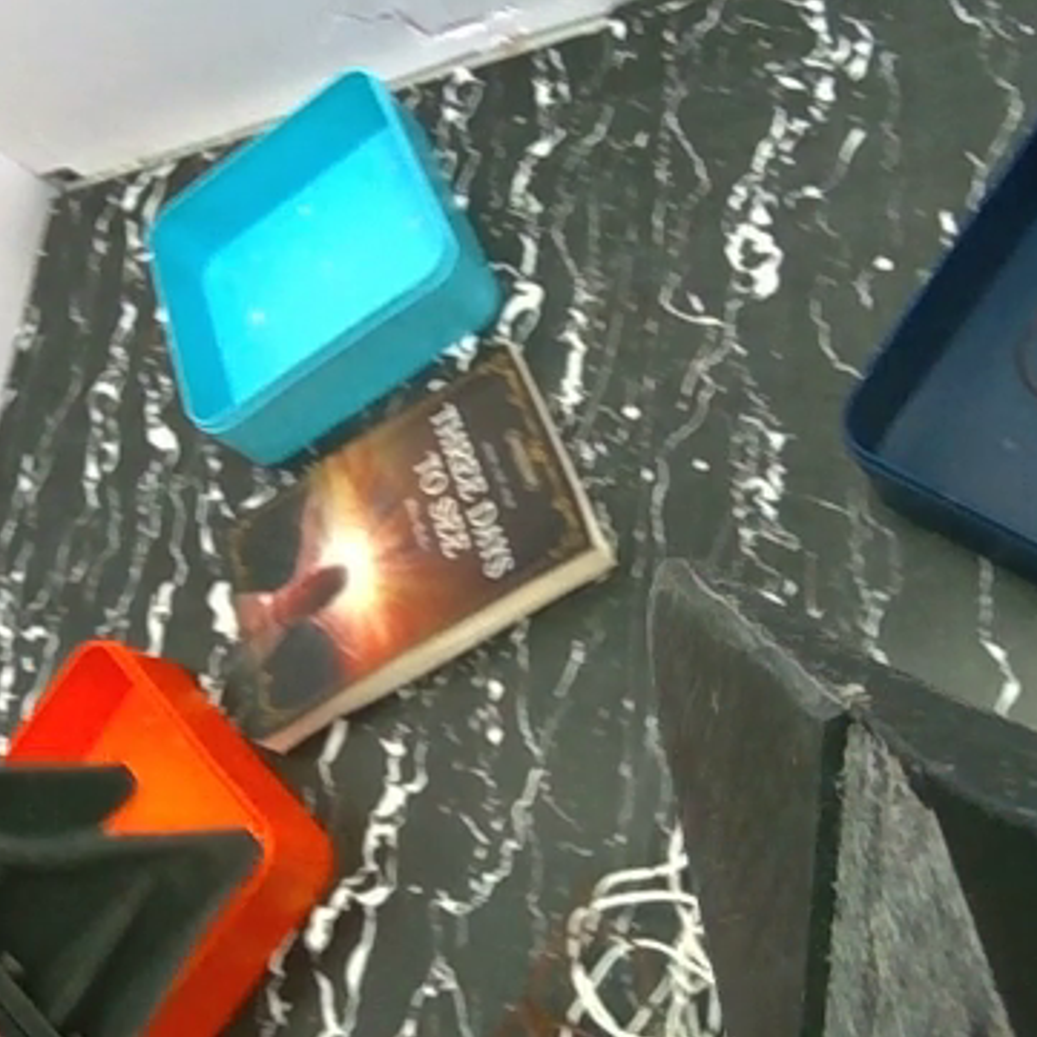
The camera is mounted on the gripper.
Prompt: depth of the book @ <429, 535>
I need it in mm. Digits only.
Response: 651

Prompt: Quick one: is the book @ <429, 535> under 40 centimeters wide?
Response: Yes

